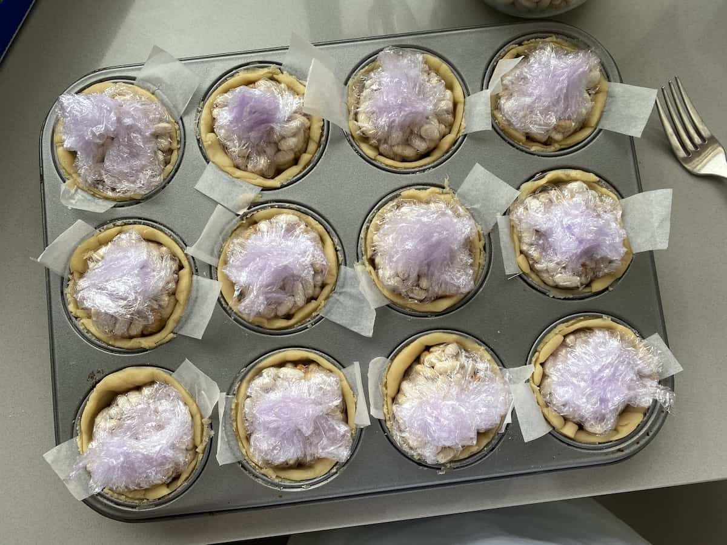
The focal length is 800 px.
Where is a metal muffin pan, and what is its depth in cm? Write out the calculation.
Location: (345, 214)
Edge pixels: (53, 349), (646, 253)
Span in the image = √((646 − 53)² + (349 − 253)²) = 601 px
Real span ≈ 34.7 cm
Depth = focal length × real span / span in the image = 800 × 34.7 / 601 = 46.2 cm
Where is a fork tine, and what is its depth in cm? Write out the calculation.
Location: (677, 125)
Edge pixels: (661, 87), (690, 152)
Span in the image = √((690 − 661)² + (152 − 87)²) = 71 px
Real span ≈ 4.4 cm
Depth = focal length × real span / span in the image = 800 × 4.4 / 71 = 49.6 cm
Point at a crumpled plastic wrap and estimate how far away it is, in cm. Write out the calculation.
Location: (601, 378)
Edge pixels: (540, 383), (658, 374)
Span in the image = √((658 − 540)² + (383 − 374)²) = 118 px
Real span ≈ 6.6 cm
Depth = focal length × real span / span in the image = 800 × 6.6 / 118 = 44.7 cm
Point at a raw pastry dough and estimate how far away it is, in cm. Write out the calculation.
Location: (128, 384)
Edge pixels: (109, 374), (181, 484)
Span in the image = √((181 − 109)² + (484 − 374)²) = 131 px
Real span ≈ 7.5 cm
Depth = focal length × real span / span in the image = 800 × 7.5 / 131 = 45.8 cm
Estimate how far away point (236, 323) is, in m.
0.459
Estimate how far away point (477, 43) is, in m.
0.474
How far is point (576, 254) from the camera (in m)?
0.446
